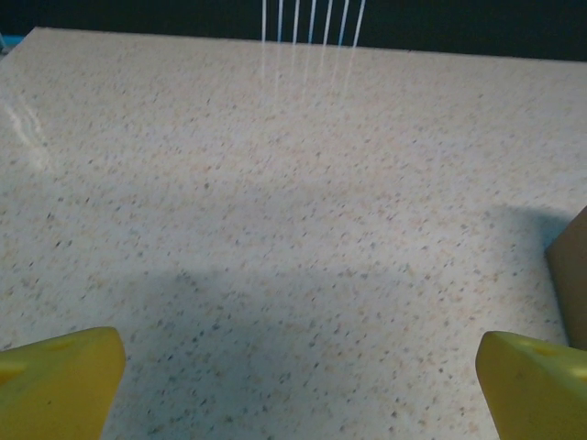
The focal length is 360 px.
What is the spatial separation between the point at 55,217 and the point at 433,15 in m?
0.435

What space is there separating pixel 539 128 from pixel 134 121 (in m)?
0.384

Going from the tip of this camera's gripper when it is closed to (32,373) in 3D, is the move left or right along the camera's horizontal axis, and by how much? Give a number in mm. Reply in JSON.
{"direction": "left", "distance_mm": 51}

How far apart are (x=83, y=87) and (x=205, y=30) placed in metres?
0.157

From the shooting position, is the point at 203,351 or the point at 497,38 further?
the point at 497,38

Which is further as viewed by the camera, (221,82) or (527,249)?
(221,82)

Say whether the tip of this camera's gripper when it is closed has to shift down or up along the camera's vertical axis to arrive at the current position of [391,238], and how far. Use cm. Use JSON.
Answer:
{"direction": "up", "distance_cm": 2.1}

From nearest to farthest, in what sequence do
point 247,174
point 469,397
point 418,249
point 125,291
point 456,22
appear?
1. point 469,397
2. point 125,291
3. point 418,249
4. point 247,174
5. point 456,22

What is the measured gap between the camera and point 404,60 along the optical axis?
421 millimetres

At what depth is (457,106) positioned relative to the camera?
364 millimetres

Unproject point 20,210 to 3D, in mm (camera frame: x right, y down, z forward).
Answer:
(-182, -6, 235)

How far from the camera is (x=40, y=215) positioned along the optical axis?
23.4 cm

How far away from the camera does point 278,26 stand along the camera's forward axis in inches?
16.26

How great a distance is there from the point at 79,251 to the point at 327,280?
0.507 feet

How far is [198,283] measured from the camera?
21.1 centimetres

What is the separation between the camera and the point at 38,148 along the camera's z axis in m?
0.276

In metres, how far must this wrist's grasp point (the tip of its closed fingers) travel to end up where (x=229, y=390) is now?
0.101

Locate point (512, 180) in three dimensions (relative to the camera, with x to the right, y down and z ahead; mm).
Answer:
(183, -33, 295)

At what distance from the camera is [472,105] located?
367mm

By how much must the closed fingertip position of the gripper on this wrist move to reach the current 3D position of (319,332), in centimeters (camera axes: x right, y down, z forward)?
(1.3, 2.8, 10.5)

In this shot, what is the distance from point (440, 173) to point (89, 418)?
0.283 m

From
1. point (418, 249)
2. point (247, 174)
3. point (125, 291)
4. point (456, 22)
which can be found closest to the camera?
point (125, 291)

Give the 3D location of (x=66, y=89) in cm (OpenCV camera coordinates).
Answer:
(-21.2, -12.2, 33.0)

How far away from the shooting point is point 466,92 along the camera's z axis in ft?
1.262

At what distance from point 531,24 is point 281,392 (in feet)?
1.630

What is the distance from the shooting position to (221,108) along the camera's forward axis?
0.328m

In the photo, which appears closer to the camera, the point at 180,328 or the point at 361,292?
the point at 180,328
